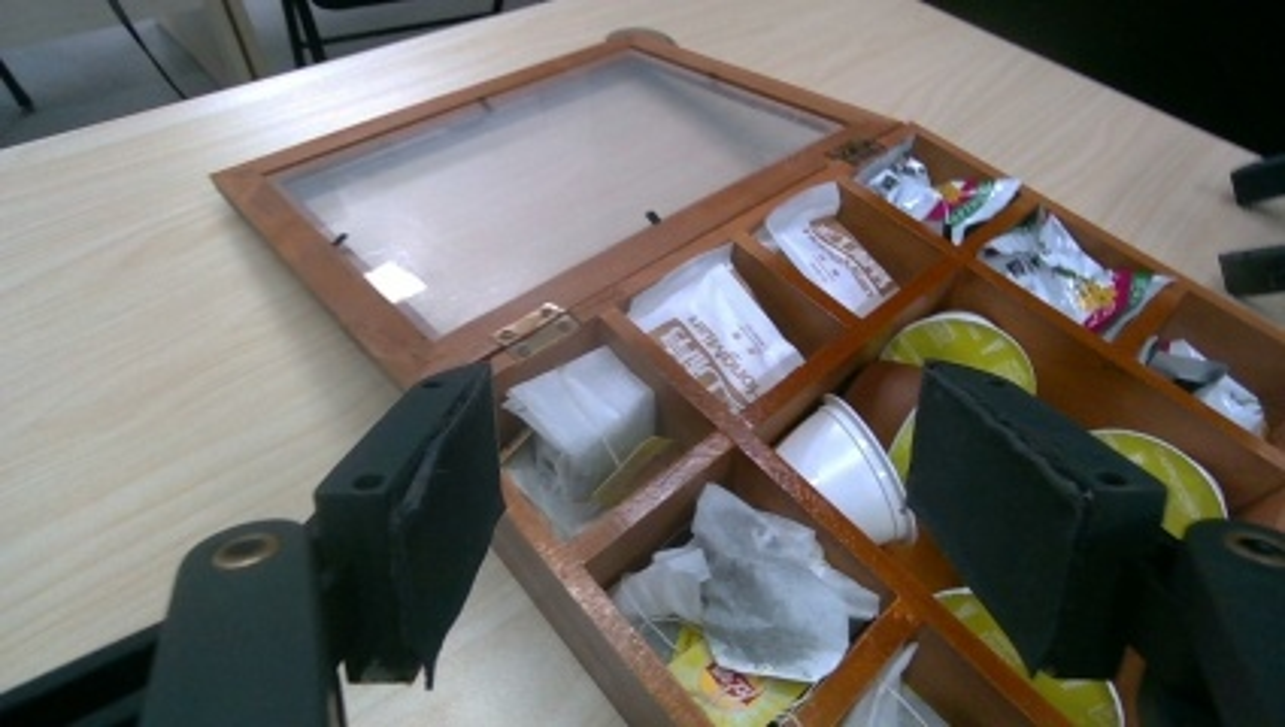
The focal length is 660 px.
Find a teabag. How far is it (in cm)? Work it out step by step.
Location: (586, 404)
Edge pixels: (539, 376), (622, 460)
Size in pixels = √((622 - 539)² + (460 - 376)²) = 118 px
Real size ≈ 3.7 cm
Depth = focal length · real size / size in pixels = 660 · 3.7 / 118 = 20.7 cm
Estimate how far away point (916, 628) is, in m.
0.161
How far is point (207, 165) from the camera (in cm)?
32.4
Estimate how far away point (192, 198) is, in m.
0.307
